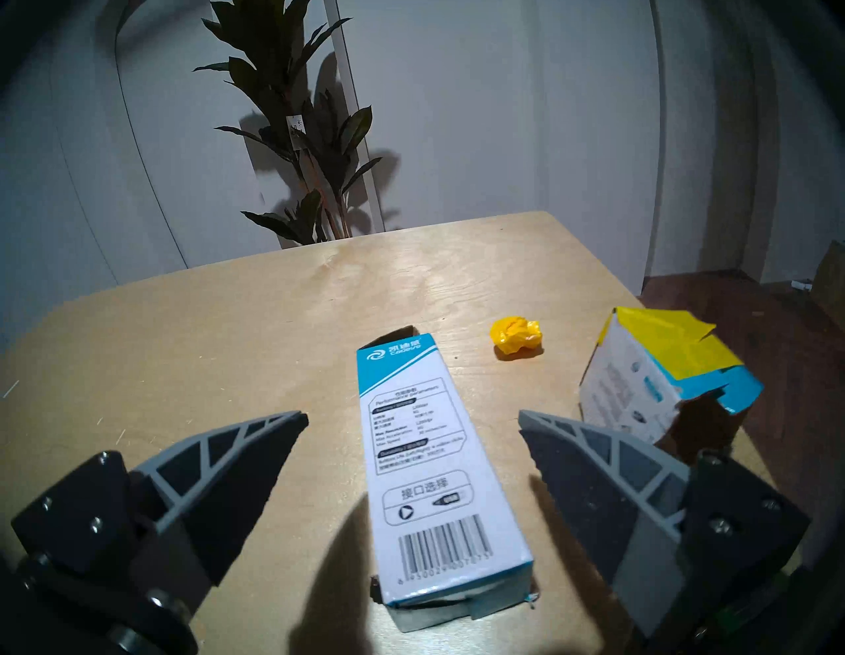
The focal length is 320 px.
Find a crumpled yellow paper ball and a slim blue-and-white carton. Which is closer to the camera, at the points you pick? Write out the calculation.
Crumpled yellow paper ball: pixel (516, 340), depth ~ 21.0 cm
Slim blue-and-white carton: pixel (425, 467), depth ~ 11.3 cm
Compare the depths: 11.3 < 21.0
Closer: slim blue-and-white carton
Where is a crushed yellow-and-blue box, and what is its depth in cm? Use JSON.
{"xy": [662, 380], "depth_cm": 10.5}
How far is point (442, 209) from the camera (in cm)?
160.2
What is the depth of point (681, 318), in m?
0.127
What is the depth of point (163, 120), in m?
1.392
